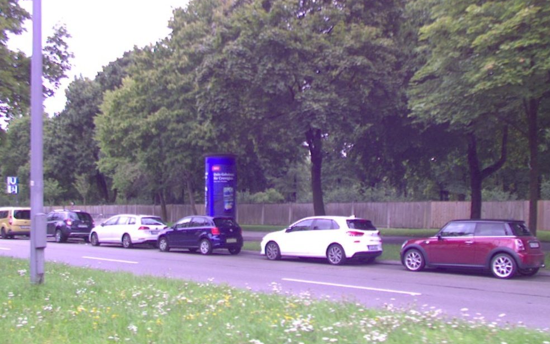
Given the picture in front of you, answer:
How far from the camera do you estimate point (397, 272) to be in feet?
49.2

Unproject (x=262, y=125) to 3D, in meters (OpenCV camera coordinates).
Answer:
(-0.47, -1.78, 22.47)

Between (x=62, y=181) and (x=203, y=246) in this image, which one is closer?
(x=203, y=246)

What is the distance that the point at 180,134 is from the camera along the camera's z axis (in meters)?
29.9

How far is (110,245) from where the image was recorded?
987 inches

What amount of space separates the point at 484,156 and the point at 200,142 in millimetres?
14140

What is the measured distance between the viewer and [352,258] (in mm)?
16217

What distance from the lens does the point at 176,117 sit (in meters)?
29.6

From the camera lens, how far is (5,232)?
32141 millimetres

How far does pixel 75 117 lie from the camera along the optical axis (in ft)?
233

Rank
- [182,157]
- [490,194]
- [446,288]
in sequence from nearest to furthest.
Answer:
1. [446,288]
2. [182,157]
3. [490,194]

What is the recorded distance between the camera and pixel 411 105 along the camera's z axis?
673 inches

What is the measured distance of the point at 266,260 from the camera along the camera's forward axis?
62.6 feet

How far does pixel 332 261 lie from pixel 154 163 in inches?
860

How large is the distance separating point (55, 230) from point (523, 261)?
2350cm

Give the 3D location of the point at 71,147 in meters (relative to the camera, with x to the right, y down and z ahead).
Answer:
(-25.40, -2.99, 71.15)

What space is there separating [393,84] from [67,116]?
61.0 meters

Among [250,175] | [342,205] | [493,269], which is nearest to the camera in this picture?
[493,269]

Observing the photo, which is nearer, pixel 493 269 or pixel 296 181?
pixel 493 269

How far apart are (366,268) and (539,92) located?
6568 millimetres

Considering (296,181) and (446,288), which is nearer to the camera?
(446,288)

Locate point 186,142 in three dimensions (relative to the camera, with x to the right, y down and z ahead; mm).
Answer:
(-4540, -1501, 29268)

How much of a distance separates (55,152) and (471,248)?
6732 centimetres
